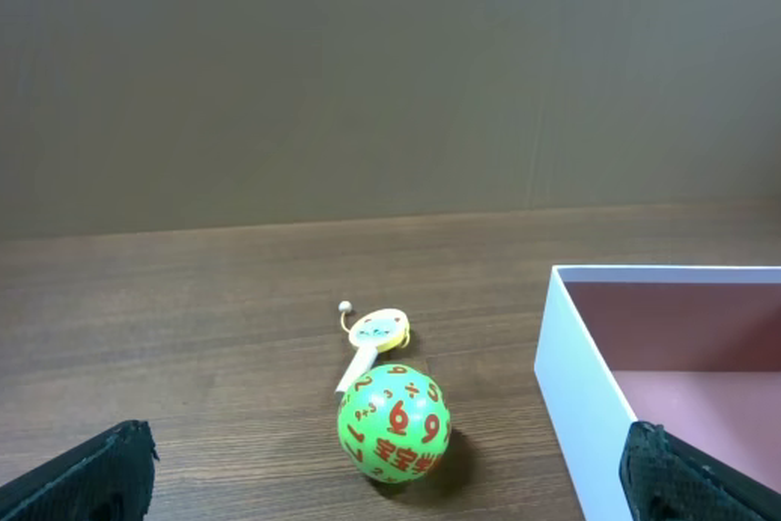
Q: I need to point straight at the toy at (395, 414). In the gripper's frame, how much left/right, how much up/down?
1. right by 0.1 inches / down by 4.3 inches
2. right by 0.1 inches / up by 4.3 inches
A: 1. right by 0.1 inches / down by 4.3 inches
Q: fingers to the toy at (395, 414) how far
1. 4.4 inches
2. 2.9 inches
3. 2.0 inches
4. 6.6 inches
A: 4. 6.6 inches
